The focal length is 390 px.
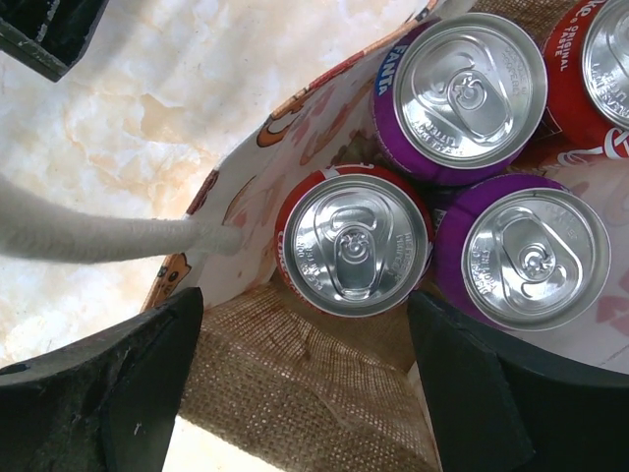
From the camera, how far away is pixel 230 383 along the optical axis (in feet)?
0.45

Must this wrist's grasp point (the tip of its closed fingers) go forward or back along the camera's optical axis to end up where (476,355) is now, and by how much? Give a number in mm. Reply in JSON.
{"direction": "back", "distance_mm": 61}

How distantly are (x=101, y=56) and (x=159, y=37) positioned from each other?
4.2cm

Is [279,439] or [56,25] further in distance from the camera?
[56,25]

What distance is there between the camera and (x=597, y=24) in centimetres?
13.3

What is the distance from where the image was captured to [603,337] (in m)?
0.15

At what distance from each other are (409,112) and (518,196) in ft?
0.16

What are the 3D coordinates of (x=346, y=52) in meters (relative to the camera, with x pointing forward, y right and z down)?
(0.245, 0.021, -0.119)

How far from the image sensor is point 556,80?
5.57 inches

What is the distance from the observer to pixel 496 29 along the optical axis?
13.0 cm

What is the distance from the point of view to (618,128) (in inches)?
5.39

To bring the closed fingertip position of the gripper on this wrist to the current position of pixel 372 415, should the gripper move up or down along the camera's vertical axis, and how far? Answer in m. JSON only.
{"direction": "down", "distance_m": 0.052}

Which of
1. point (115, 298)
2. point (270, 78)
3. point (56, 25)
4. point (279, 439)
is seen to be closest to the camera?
point (279, 439)

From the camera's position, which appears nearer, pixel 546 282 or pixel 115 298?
pixel 546 282

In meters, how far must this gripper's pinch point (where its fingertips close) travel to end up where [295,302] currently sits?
0.11

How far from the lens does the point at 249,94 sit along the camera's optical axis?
0.25 meters

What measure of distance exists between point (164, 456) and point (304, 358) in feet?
0.29

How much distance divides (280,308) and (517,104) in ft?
0.53

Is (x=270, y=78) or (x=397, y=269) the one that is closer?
(x=397, y=269)

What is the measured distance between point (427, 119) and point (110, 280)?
0.785 ft

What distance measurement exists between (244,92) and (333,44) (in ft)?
0.21

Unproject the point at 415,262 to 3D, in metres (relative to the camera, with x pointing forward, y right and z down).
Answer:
(0.140, 0.037, 0.008)

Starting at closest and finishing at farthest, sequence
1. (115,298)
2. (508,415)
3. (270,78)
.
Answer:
(508,415) < (270,78) < (115,298)

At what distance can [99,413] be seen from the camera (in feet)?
0.25

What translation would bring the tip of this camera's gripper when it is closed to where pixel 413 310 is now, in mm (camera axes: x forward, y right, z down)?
(-10, 39, 5)

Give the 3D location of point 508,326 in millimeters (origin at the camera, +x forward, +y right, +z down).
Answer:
(142, 72, 33)

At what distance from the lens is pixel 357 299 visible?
142mm
